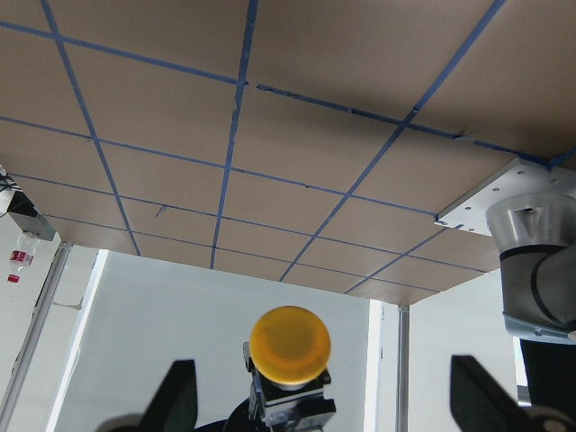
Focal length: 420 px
The surface at 460,248 is how far from the camera?
=> about 0.99 metres
Which is closer to the camera if you compare the surface at 308,271 and the surface at 508,321?
=> the surface at 508,321
So how far away from us is the surface at 398,396 in this picture?
=> about 1.55 metres
Say how far the surface at 400,273 is from the surface at 181,171.
=> about 0.70 metres
How far does the surface at 400,273 lie from the point of view of this shot?
=> about 1.20 metres
Estimate how far from the lens the surface at 373,392 is.
=> about 1.76 metres
So how far away from us is the surface at 181,171 in this picture?
=> about 0.82 metres
